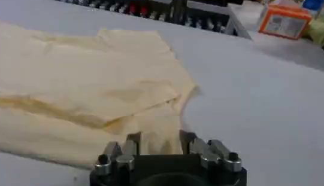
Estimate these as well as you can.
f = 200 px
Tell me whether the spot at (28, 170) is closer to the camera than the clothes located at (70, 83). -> yes
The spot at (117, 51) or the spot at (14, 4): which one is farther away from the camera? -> the spot at (14, 4)
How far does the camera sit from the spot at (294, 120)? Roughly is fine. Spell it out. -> thirty-six centimetres
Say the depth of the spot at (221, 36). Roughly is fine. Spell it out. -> sixty-four centimetres
